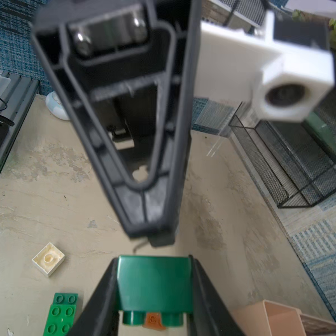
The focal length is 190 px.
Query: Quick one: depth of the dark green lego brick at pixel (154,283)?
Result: About 8.4 centimetres
